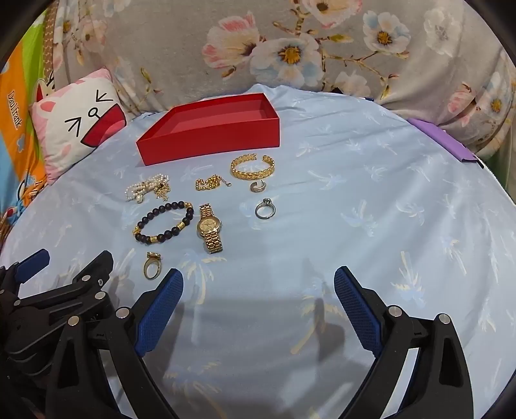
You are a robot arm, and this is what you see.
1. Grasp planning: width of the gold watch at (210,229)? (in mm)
My estimate is 23 millimetres.
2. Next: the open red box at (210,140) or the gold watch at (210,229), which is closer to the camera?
The gold watch is closer to the camera.
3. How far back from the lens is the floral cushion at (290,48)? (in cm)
It's about 42.2 centimetres away.
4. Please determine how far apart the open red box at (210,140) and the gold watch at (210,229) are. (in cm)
Around 17.3 centimetres, point to point.
